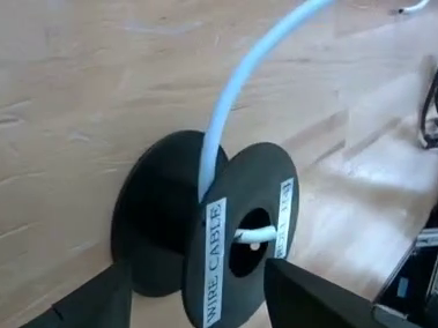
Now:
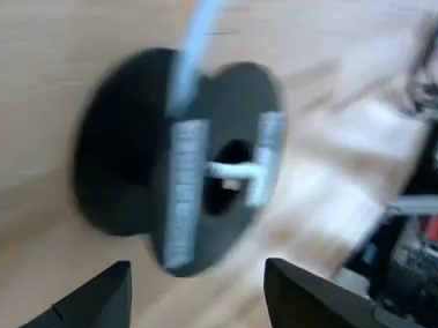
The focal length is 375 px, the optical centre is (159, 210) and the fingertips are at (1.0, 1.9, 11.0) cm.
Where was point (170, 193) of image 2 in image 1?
[203, 263]
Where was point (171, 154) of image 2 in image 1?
[204, 229]
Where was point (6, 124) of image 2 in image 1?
[58, 211]
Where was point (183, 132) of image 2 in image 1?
[212, 210]
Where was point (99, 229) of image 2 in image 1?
[139, 292]
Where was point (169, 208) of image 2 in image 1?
[202, 275]
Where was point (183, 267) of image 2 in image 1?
out of view
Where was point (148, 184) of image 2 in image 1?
[184, 252]
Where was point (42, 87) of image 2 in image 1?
[87, 177]
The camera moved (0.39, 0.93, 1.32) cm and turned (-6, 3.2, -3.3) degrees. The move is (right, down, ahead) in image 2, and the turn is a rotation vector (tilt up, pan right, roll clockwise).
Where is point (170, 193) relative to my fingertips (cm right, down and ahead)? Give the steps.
Same point in image 1: (203, 263)
Lens distortion: small
Without the rotation = (203, 263) rotated by (6, -3.2, 3.3) degrees = (180, 225)
Shift in y = 225 - 193 = 32 px
Pixels from centre = 225 - 210 = 15 px
Depth = (focal length * move down - pixels from centre * move ahead) / shift = (375 * 0.93 - 15 * 1.32) / 32 = (348.75 - 19.8) / 32 = 328.95 / 32 = 10.3 cm
Right of the camera = (x - centre x) * depth / focal length = (170 - 159) * 10.3 / 375 = 0.3 cm
Down from the camera = (y - centre y) * depth / focal length = (193 - 210) * 10.3 / 375 = -0.5 cm
Offset = (right, down, depth) - fingertips = (0.3, -0.5, 10.3) - (1.0, 1.9, 11.0) = (-0.7, -2.4, -0.7) cm
Between the fingers? no
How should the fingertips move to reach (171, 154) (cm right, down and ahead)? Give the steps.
Same point in image 1: (204, 229)
Lens distortion: small
Without the rotation = (204, 229) rotated by (6, -3.2, 3.3) degrees = (183, 192)
Shift in y = 192 - 154 = 38 px
Pixels from centre = 192 - 210 = -18 px
Depth = (focal length * move down - pixels from centre * move ahead) / shift = (375 * 0.93 - (-18) * 1.32) / 38 = (348.75 - (-23.76)) / 38 = 372.51 / 38 = 9.8 cm
Right of the camera = (x - centre x) * depth / focal length = (171 - 159) * 9.8 / 375 = 0.3 cm
Down from the camera = (y - centre y) * depth / focal length = (154 - 210) * 9.8 / 375 = -1.5 cm
Offset = (right, down, depth) - fingertips = (0.3, -1.5, 9.8) - (1.0, 1.9, 11.0) = (-0.7, -3.4, -1.2) cm
Between the fingers? no
